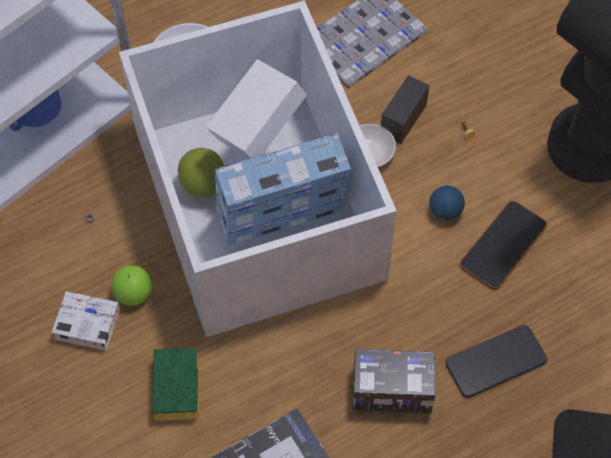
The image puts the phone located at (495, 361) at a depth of 200 cm.
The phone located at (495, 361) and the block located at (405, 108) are 45 cm apart.
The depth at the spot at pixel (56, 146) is 218 cm.
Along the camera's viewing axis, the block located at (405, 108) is 216 cm out.
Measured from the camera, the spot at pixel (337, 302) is 206 cm away.
